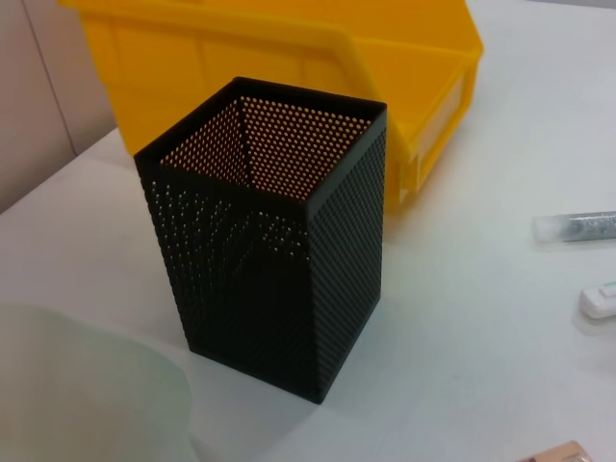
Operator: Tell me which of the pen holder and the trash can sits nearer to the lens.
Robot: pen holder
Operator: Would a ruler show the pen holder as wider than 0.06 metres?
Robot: yes
